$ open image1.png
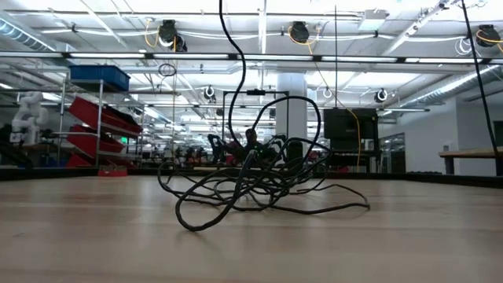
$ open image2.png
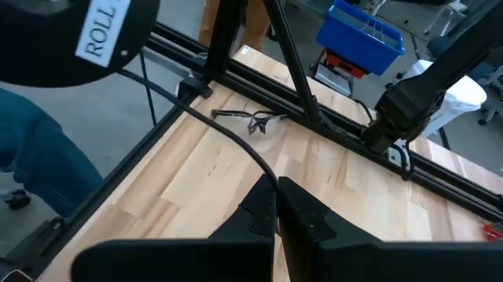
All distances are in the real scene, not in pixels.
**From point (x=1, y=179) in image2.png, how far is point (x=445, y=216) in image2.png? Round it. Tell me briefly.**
~55 inches

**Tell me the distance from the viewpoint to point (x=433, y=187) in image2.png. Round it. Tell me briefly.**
Approximately 20 inches.

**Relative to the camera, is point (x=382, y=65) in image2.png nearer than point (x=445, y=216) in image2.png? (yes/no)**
no

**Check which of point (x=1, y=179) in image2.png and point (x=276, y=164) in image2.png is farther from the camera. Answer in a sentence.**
It's point (x=1, y=179) in image2.png.

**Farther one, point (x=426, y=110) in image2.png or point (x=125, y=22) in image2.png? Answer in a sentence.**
Point (x=426, y=110) in image2.png is farther.

